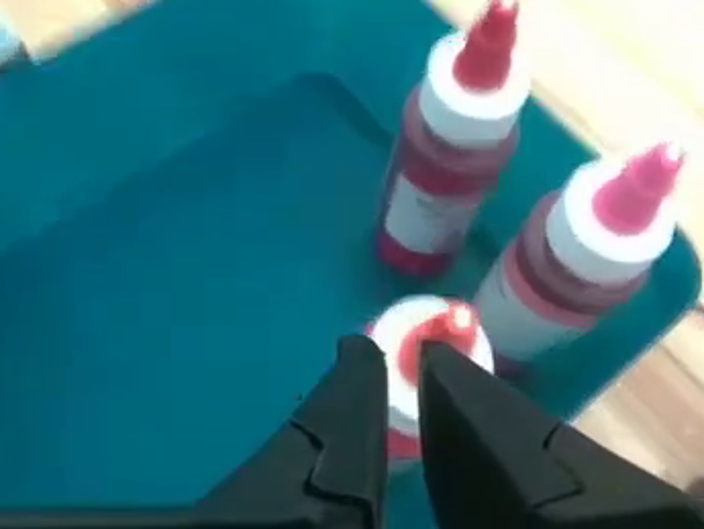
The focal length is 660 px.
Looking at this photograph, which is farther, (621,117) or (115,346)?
(621,117)

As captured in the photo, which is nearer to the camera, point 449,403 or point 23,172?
point 449,403

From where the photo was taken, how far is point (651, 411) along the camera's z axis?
244 millimetres

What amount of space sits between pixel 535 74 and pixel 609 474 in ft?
0.89

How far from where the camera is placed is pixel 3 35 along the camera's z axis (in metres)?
0.25

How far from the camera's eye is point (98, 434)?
8.92 inches

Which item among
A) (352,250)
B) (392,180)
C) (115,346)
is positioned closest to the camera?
(392,180)

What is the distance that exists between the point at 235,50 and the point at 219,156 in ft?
0.14

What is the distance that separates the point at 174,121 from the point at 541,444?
0.23 metres

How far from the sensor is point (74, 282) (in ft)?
0.81

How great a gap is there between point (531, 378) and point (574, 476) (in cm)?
17.1

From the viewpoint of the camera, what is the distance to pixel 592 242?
0.16 meters

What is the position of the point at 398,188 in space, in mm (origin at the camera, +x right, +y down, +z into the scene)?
(15, -24, 213)

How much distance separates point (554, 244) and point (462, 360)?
81 millimetres

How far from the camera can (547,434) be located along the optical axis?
0.237 feet

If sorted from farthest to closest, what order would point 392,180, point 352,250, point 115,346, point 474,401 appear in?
1. point 352,250
2. point 115,346
3. point 392,180
4. point 474,401

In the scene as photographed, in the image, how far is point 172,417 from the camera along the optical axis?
0.758 feet

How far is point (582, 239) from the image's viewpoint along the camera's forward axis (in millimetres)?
159

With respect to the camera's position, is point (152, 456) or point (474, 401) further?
point (152, 456)

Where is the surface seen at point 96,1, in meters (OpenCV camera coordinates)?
(-0.120, -0.124, 0.305)

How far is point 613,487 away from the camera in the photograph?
6.2 cm

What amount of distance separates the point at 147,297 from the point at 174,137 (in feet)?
0.22

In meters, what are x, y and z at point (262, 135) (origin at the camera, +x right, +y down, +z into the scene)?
(-0.038, -0.055, 0.280)
